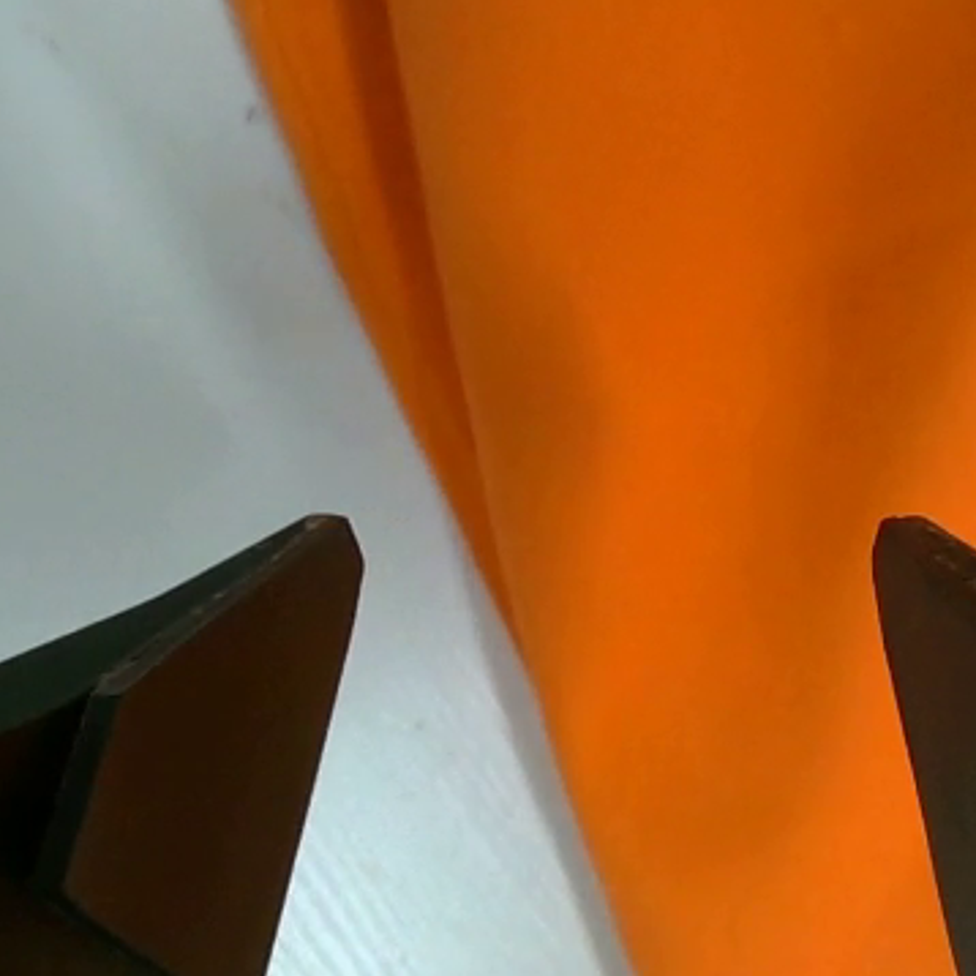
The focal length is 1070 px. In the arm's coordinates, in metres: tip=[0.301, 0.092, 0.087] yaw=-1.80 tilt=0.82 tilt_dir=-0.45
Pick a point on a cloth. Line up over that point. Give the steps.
Cloth: pixel (821, 143)
Where the gripper would land: (540, 464)
Offset right in the image ≈ 0.061 m
Offset up in the image ≈ 0.068 m
Image right, in the arm's axes = (cos(yaw), sin(yaw)) = (cos(-1.80), sin(-1.80)) = (-0.227, -0.974)
Image up, in the arm's axes = (-sin(yaw), cos(yaw)) = (0.974, -0.227)
Move = offset right × image right + offset up × image up = 0.061 × (-0.227, -0.974) + 0.068 × (0.974, -0.227) = (0.052, -0.075) m
New position = tip + move = (0.301, 0.092) + (0.052, -0.075) = (0.353, 0.017) m
Length of the move = √(0.052² + (-0.075)²) = 0.091 m
Lined up to begin with (within 0.02 m)? 0.091 ≥ 0.02, so no
